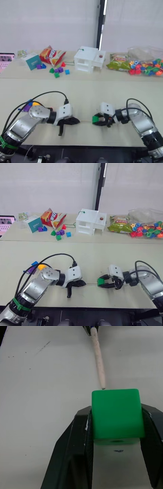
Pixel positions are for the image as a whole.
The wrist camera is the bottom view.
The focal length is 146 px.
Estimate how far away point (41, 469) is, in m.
0.09
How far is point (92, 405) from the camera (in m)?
0.08
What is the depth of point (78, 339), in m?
0.13
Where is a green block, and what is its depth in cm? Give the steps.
Location: (118, 414)
Edges: (92, 418), (141, 415)
Apparent size = sqrt((141 - 92)^2 + (418 - 415)^2) = 49 px
Physical size: about 2.6 cm
Distance from the camera = focal length * physical size / apparent size = 146 * 2.6 / 49 = 7.7 cm
